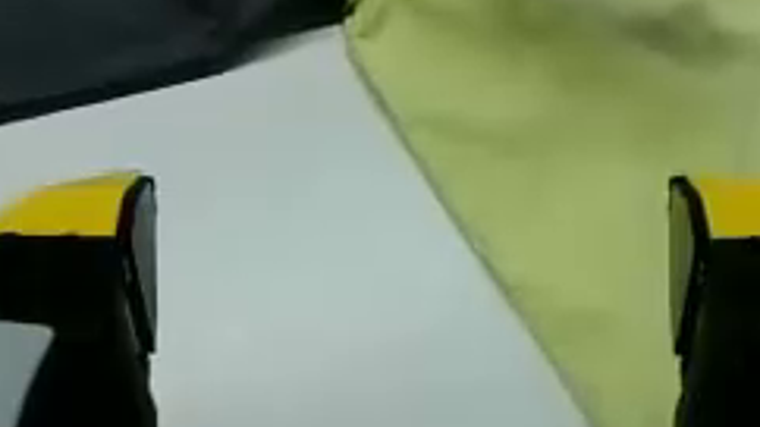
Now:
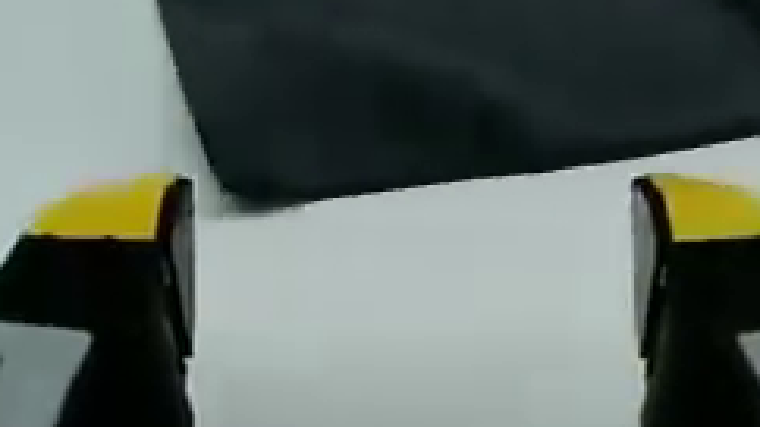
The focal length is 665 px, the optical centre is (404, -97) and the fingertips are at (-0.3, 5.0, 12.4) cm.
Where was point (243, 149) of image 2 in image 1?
out of view
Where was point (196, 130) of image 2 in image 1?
out of view
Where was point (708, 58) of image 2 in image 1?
[105, 19]
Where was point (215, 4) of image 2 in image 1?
out of view
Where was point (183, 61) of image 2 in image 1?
out of view
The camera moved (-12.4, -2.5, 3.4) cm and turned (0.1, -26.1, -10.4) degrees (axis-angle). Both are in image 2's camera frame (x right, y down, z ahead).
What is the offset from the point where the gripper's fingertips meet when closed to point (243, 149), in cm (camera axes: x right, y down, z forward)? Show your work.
In image 1: out of view, so can't triangulate
Depth by eye ≈ 17.1 cm
Right of the camera ≈ -4.5 cm
Down from the camera ≈ 6.8 cm
Offset = (right, down, depth) − fingertips = (-4.5, 6.8, 17.1) − (-0.3, 5.0, 12.4) = (-4.2, 1.8, 4.7) cm
Would the fingertips close on that exact spot? no
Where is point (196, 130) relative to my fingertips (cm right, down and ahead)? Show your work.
In image 1: out of view, so can't triangulate
Depth by eye ≈ 17.3 cm
Right of the camera ≈ -5.9 cm
Down from the camera ≈ 6.4 cm
Offset = (right, down, depth) − fingertips = (-5.9, 6.4, 17.3) − (-0.3, 5.0, 12.4) = (-5.6, 1.4, 4.9) cm
Would the fingertips close on that exact spot? no
